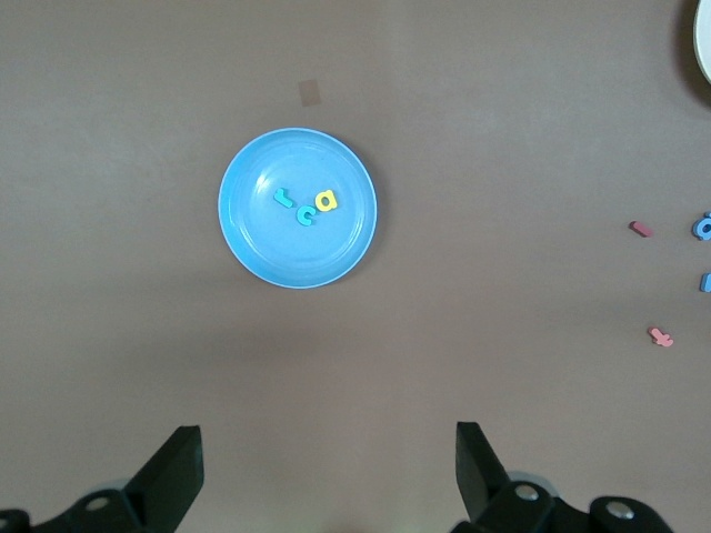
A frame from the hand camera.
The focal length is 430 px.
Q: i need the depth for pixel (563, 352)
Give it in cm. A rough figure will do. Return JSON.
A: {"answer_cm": 58}
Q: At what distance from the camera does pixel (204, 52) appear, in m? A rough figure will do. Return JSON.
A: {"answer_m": 0.52}
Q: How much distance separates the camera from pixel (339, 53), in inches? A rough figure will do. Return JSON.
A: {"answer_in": 20}
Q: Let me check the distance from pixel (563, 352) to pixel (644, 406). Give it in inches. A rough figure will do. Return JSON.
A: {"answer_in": 6}
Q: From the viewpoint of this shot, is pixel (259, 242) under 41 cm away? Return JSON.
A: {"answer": false}
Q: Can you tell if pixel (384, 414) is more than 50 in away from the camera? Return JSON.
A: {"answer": false}
